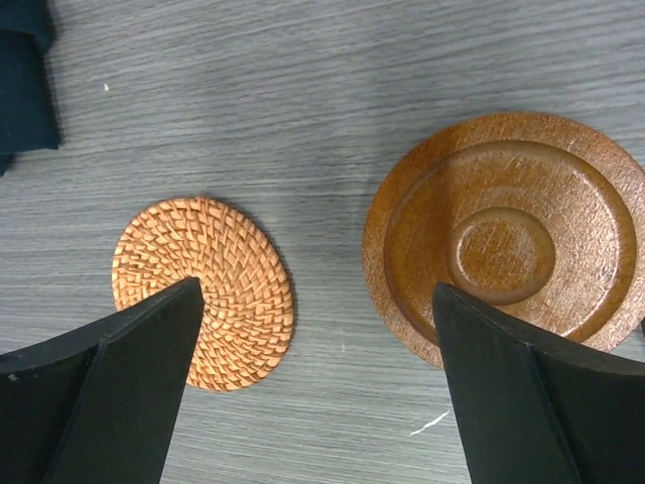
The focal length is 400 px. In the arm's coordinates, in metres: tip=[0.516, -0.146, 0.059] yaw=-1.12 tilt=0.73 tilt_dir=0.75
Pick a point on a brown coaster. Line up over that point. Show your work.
Brown coaster: at (184, 237)
Going straight down, the gripper lands at: (337, 266)
Gap right in the picture ~ -0.077 m
Gap up in the picture ~ 0.010 m
Picture right, in the arm's axes = (cos(yaw), sin(yaw)) = (cos(-1.12), sin(-1.12)) = (0.436, -0.900)
Picture up, in the arm's axes = (-sin(yaw), cos(yaw)) = (0.900, 0.436)
Move = gap right * picture right + gap up * picture up = -0.077 * (0.436, -0.900) + 0.010 * (0.900, 0.436) = (-0.025, 0.074) m
Goal = tip + move = (0.516, -0.146) + (-0.025, 0.074) = (0.491, -0.072) m
Length of the move = sqrt((-0.025)**2 + 0.074**2) = 0.078 m
Lined up before the move (within 0.02 m)? 0.078 >= 0.02, so no
